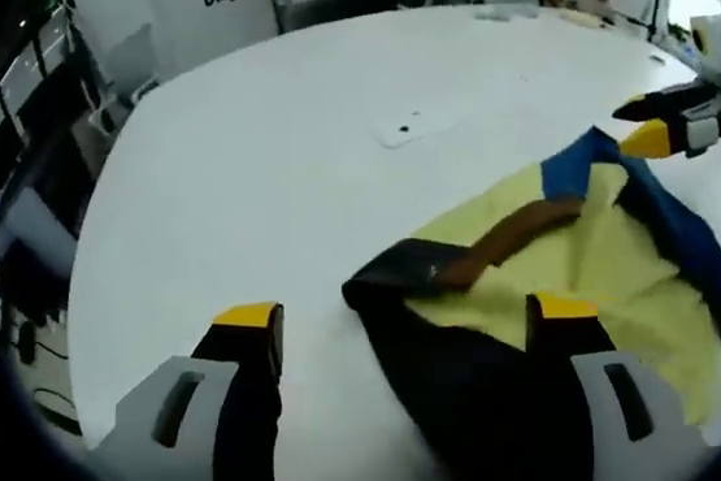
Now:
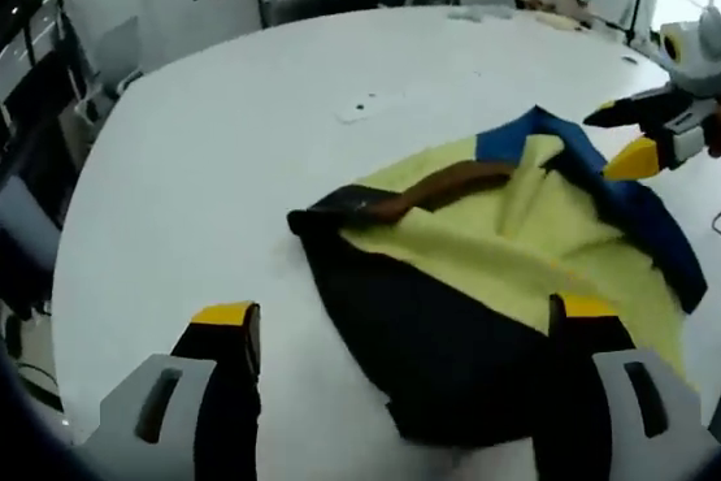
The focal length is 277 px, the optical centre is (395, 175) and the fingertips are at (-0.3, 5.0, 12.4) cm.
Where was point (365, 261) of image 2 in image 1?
[439, 337]
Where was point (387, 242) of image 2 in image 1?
[459, 309]
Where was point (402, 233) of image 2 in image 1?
[475, 296]
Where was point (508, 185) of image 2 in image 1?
[575, 225]
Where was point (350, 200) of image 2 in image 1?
[417, 266]
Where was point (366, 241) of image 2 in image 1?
[436, 309]
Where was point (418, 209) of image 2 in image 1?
[491, 267]
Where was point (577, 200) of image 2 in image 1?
[638, 237]
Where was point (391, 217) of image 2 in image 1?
[465, 283]
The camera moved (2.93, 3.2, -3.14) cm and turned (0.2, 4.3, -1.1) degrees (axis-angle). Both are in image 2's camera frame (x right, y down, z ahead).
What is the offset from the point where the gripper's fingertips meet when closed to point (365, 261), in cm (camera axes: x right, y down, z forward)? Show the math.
In image 1: (439, 337)
Lens distortion: too large to triangulate
Estimated depth ≈ 17.5 cm
Right of the camera ≈ -2.0 cm
Down from the camera ≈ 5.7 cm
From the fingertips = (right, down, depth) − fingertips = (-2.0, 5.7, 17.5) − (-0.3, 5.0, 12.4) = (-1.7, 0.7, 5.1) cm
Between the fingers? no
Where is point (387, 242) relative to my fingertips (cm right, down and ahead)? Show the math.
In image 1: (459, 309)
Lens distortion: too large to triangulate
Estimated depth ≈ 18.5 cm
Right of the camera = (x − centre x) × depth ÷ focal length = (387 − 395) × 18.5 ÷ 277 = -0.5 cm
Down from the camera = (y − centre y) × depth ÷ focal length = (242 − 175) × 18.5 ÷ 277 = 4.5 cm
From the fingertips = (right, down, depth) − fingertips = (-0.5, 4.5, 18.5) − (-0.3, 5.0, 12.4) = (-0.2, -0.5, 6.1) cm
Between the fingers? no
